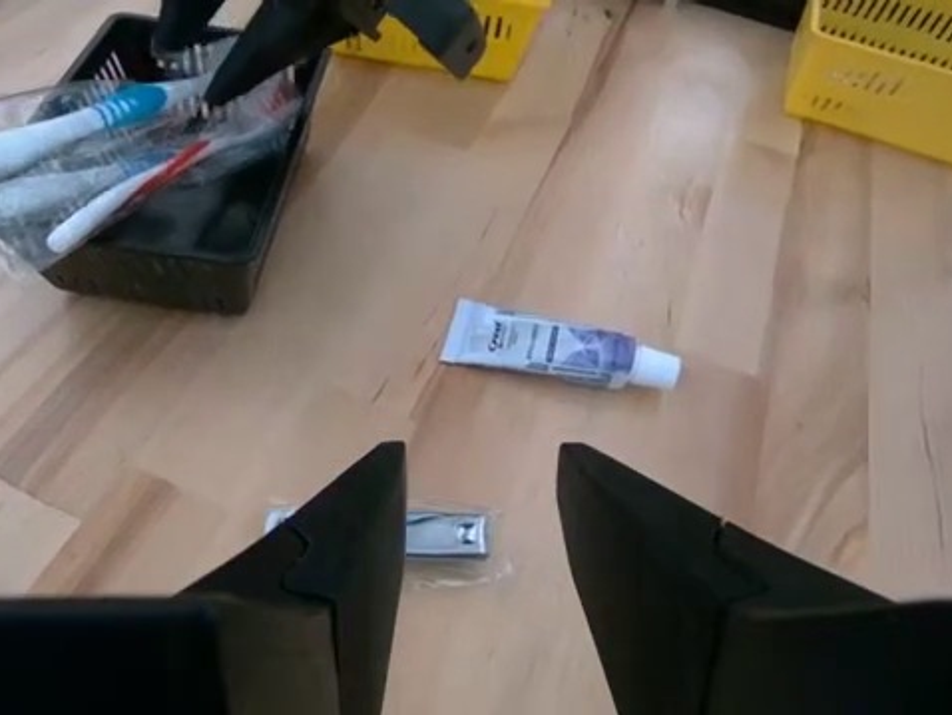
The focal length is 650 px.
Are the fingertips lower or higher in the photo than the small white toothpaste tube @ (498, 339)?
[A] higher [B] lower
B

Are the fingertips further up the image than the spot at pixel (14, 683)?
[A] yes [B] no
A

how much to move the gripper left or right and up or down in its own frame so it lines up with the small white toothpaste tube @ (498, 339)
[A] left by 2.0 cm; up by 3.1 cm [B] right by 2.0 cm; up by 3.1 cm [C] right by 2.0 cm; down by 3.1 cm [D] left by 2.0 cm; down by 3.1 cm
C

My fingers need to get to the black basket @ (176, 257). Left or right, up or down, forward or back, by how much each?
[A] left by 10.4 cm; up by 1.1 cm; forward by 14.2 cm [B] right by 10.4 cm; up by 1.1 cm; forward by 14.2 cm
A

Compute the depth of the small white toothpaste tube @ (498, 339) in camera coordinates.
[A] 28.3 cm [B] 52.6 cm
A

